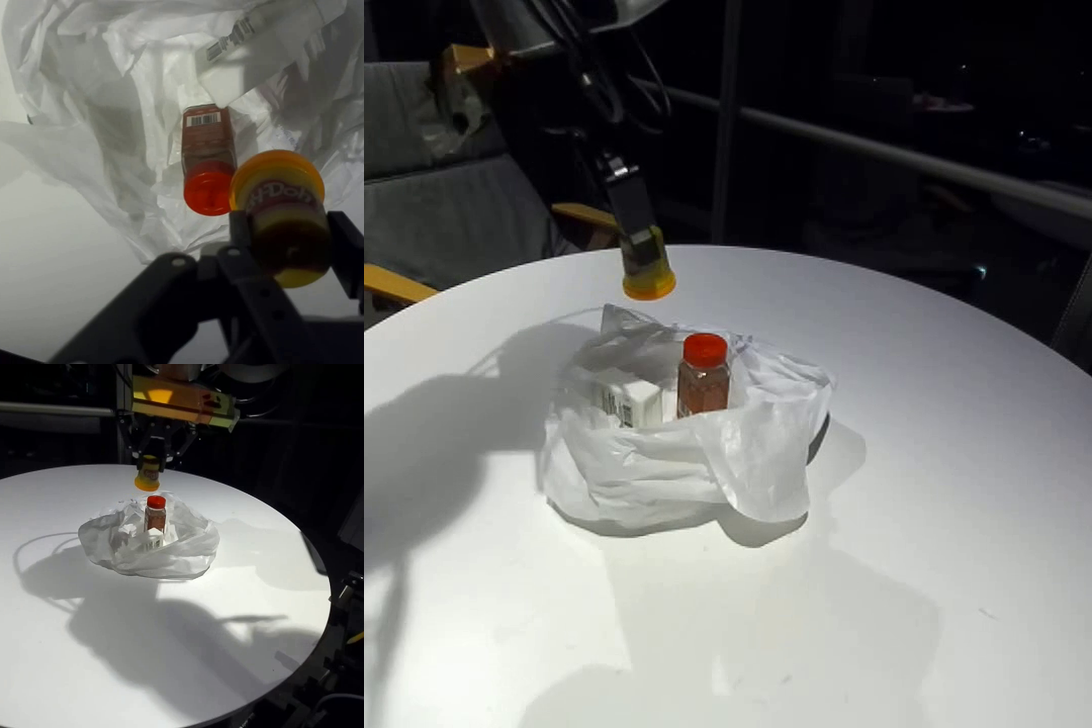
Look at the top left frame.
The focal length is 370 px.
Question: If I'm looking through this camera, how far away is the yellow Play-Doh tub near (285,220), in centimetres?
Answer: Around 14 cm

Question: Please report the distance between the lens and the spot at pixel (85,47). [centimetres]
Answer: Around 32 cm

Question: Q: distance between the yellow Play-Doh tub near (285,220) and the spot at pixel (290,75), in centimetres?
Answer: Around 21 cm

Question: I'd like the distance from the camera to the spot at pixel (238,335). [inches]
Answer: Around 4 in

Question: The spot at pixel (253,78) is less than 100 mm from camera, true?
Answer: No

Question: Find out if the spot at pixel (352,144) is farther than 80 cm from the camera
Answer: No

